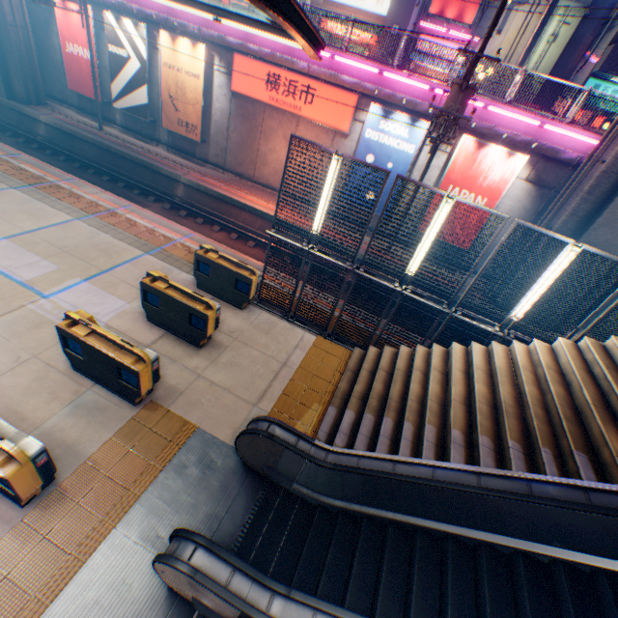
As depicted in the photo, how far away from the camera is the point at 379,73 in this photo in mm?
13625

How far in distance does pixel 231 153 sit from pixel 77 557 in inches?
726

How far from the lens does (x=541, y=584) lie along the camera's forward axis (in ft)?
12.8

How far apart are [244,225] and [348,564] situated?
14635mm

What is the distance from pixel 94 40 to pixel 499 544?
86.0 feet

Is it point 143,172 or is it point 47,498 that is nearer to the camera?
point 47,498

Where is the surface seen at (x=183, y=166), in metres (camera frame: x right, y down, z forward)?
(-7.18, -8.18, 17.75)

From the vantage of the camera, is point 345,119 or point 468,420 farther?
point 345,119

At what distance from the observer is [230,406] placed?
6.82 m

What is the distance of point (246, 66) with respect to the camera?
15188 millimetres

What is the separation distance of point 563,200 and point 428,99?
6965 mm

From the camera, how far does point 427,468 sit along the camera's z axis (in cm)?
446

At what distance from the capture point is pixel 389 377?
771 centimetres

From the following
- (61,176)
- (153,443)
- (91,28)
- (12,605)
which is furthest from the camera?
(91,28)

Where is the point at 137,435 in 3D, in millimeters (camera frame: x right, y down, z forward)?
(-3239, 2382, 5840)

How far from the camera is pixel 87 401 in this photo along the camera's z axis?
6.09m

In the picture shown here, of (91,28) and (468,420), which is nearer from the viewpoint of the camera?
(468,420)

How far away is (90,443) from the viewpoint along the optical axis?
18.1ft

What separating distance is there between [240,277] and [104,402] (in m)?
4.36

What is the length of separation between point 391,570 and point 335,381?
415 cm

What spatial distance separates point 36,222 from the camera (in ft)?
33.1

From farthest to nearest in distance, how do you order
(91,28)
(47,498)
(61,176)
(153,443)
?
(91,28)
(61,176)
(153,443)
(47,498)

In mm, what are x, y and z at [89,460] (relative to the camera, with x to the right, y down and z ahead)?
(-3785, 2604, 5324)
